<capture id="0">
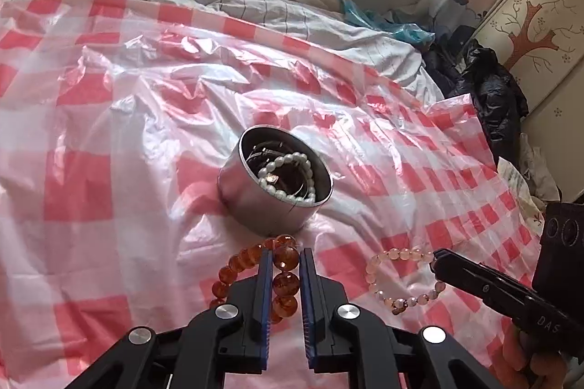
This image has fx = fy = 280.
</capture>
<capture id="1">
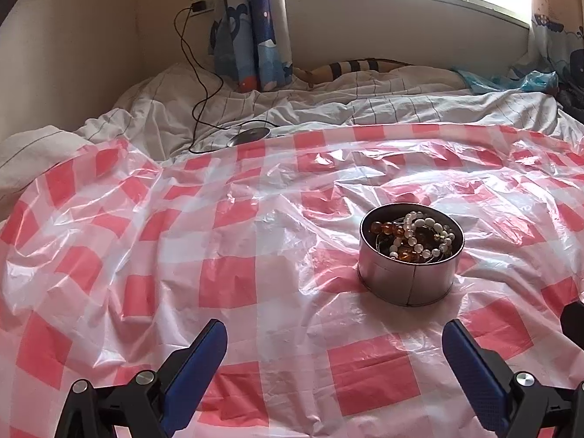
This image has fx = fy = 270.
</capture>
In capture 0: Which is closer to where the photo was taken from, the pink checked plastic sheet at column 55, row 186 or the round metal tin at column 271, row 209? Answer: The pink checked plastic sheet.
